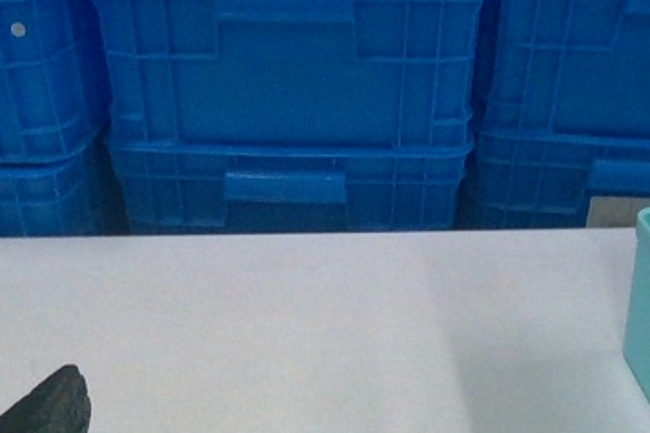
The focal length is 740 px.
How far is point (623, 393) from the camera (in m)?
0.441
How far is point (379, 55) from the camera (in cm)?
57.3
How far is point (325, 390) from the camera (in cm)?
44.6
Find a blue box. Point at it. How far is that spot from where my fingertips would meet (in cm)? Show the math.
Where the fingertips would meet: at (395, 375), depth: about 10.0 cm
Blue box: at (337, 46), depth: about 56.9 cm
Forward = object depth - fingertip depth = 56.9 - 10.0 = 46.9 cm
Right of the fingertips: about -0.4 cm
Down from the fingertips: about -14.9 cm
Straight-line distance = sqrt(forward^2 + right^2 + down^2) = sqrt(46.9^2 + (-0.4)^2 + (-14.9)^2) = 49.2 cm
